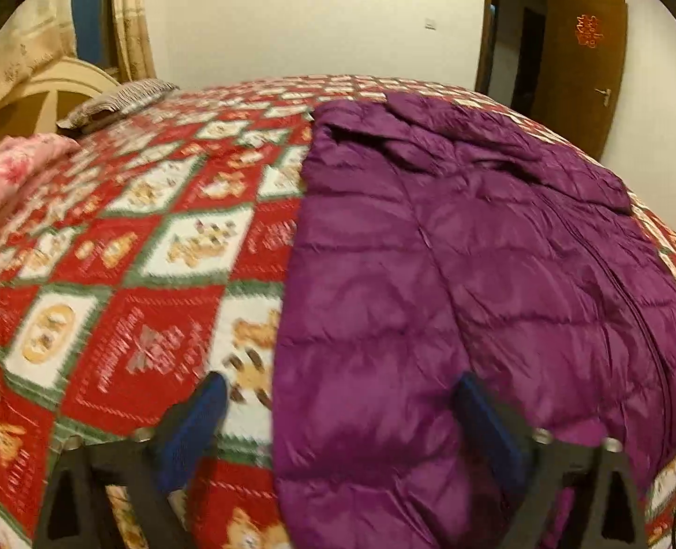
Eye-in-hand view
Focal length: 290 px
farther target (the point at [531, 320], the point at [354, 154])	point at [354, 154]
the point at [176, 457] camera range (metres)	0.059
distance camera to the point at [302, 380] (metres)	0.105
